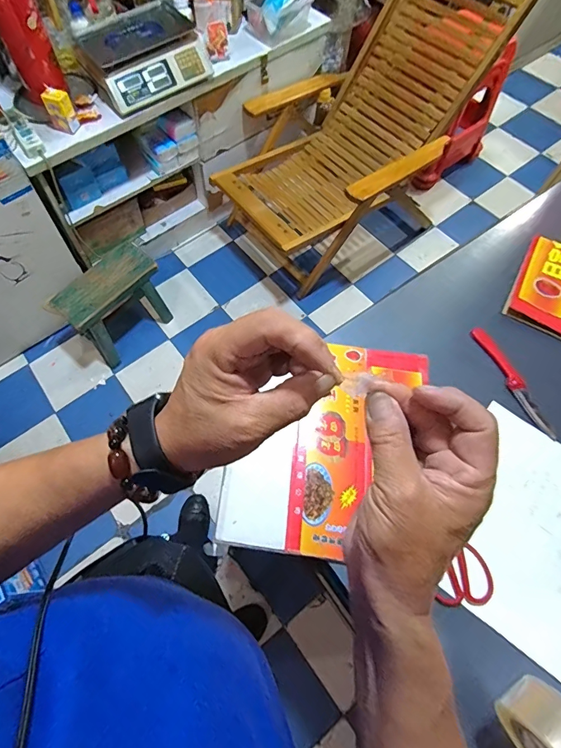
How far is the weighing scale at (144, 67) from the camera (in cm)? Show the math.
Edges: (92, 79), (196, 32)
True size ≈ 37.2 cm
Apparent size = √((196 − 92)² + (79 − 32)²) = 114 px
Focal length ≈ 420 px
Distance = focal length × true size ÷ apparent size = 420 × 37.2 ÷ 114 = 137.1 cm
